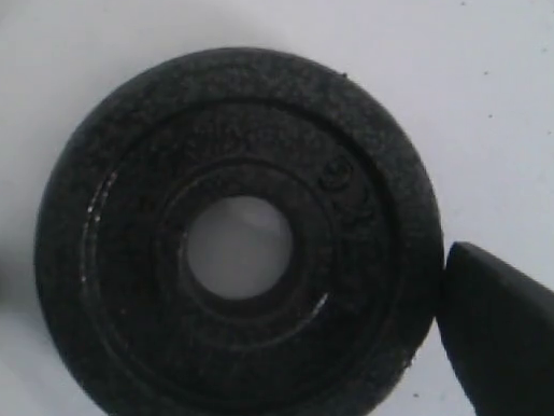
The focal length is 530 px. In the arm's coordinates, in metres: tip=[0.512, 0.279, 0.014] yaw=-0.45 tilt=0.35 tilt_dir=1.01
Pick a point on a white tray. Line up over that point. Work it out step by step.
White tray: at (40, 31)
Spot straight below the gripper: (216, 268)
Error right in the image ~ -0.045 m
Error up in the image ~ 0.057 m
Image right, in the arm's axes = (cos(yaw), sin(yaw)) = (cos(-0.45), sin(-0.45)) = (0.900, -0.435)
Image up, in the arm's axes = (-sin(yaw), cos(yaw)) = (0.435, 0.900)
Move = error right * image right + error up * image up = -0.045 * (0.900, -0.435) + 0.057 * (0.435, 0.900) = (-0.016, 0.071) m
Goal = tip + move = (0.512, 0.279) + (-0.016, 0.071) = (0.496, 0.350) m
Distance to move = sqrt((-0.016)**2 + 0.071**2) = 0.073 m
Lined up before the move (within 0.02 m)? 0.073 >= 0.02, so no
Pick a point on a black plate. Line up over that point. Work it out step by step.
Black plate: at (125, 225)
Spot straight below the gripper: (216, 268)
Error right in the image ~ -0.021 m
Error up in the image ~ 0.013 m
Image right, in the arm's axes = (cos(yaw), sin(yaw)) = (cos(-0.45), sin(-0.45)) = (0.900, -0.435)
Image up, in the arm's axes = (-sin(yaw), cos(yaw)) = (0.435, 0.900)
Move = error right * image right + error up * image up = -0.021 * (0.900, -0.435) + 0.013 * (0.435, 0.900) = (-0.013, 0.021) m
Goal = tip + move = (0.512, 0.279) + (-0.013, 0.021) = (0.499, 0.300) m
Distance to move = sqrt((-0.013)**2 + 0.021**2) = 0.025 m
Lined up before the move (within 0.02 m)? 0.025 >= 0.02, so no
